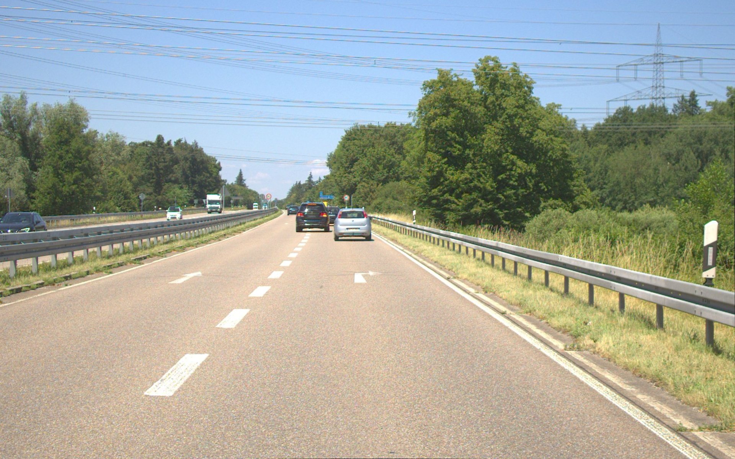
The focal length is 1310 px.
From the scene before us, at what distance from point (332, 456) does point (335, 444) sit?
49 centimetres

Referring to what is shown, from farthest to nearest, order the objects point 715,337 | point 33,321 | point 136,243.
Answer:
point 136,243
point 33,321
point 715,337

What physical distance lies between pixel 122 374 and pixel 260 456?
418 centimetres

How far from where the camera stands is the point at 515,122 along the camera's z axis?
77.4 metres

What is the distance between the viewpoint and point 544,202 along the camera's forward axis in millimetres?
78872

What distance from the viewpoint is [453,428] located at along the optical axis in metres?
9.13

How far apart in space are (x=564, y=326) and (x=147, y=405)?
762 centimetres

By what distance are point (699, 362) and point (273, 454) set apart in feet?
17.3

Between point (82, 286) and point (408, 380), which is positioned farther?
point (82, 286)

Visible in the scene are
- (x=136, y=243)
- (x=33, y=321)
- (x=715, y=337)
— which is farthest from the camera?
(x=136, y=243)

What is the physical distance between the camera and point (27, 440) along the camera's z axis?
859cm

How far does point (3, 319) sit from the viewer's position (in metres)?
17.9

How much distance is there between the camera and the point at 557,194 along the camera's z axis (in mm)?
79001

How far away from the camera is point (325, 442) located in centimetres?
852

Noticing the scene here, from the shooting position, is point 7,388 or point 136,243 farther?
point 136,243

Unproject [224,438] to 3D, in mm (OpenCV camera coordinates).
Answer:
(-936, 1410, 8723)

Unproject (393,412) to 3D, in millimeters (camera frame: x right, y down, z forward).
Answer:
(211, 1397, 9825)

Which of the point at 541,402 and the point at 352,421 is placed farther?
the point at 541,402

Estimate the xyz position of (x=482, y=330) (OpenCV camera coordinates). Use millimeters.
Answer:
(1448, 1298, 16192)

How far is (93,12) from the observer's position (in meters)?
52.0

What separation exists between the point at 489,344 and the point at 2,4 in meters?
41.3

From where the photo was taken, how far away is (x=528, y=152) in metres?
78.0

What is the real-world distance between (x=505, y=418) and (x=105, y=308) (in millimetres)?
11149
